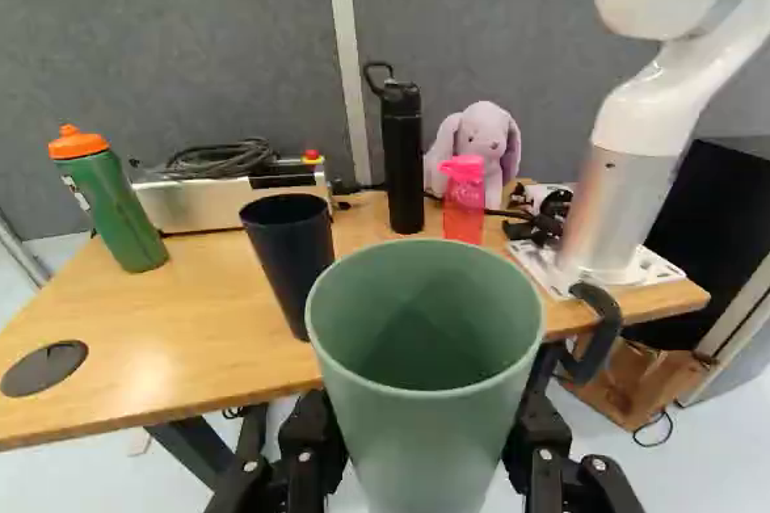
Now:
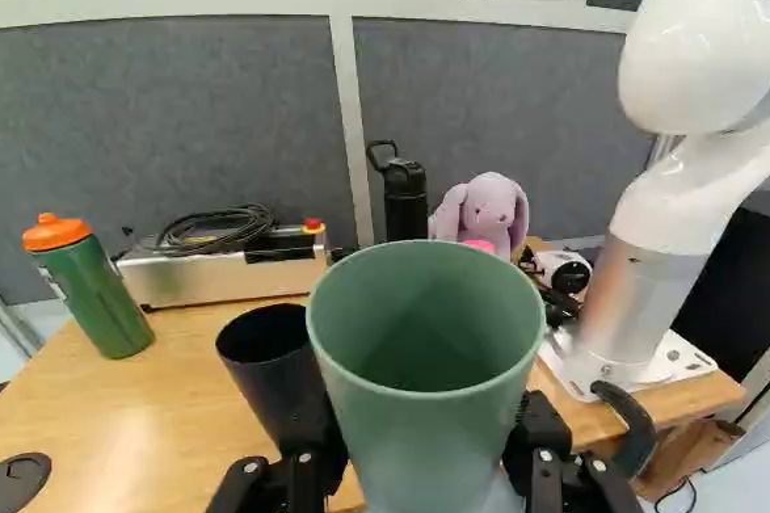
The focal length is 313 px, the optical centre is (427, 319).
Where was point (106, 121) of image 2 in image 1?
[111, 51]
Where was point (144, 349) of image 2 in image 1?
[161, 266]
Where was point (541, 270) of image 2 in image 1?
[530, 201]
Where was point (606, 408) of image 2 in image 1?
[581, 304]
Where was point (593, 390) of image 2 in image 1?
[571, 291]
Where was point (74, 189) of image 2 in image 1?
[80, 122]
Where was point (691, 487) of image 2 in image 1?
[668, 419]
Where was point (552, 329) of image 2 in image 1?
[538, 248]
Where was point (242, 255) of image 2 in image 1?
[247, 180]
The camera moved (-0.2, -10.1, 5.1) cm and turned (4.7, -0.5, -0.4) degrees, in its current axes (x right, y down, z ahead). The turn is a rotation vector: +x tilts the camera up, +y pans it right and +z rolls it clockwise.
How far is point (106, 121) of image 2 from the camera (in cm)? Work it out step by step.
Same point in image 1: (111, 51)
Lens distortion: too large to triangulate
Estimated depth: about 55.5 cm
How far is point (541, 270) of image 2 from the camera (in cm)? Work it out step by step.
Same point in image 1: (530, 201)
Lens distortion: small
With the camera's turn undone = (530, 201) rotated by (-4.7, 0.5, 0.4) degrees = (531, 230)
Parallax in y = 230 - 270 = -40 px
Pixels from centre = 230 - 319 = -89 px
Depth = (focal length * move down - pixels from centre * move ahead) / parallax = (313 * (-10.1) - (-89) * 5.1) / (-40) = (-3161.3 - (-453.9)) / (-40) = -2707.4 / (-40) = 67.7 cm
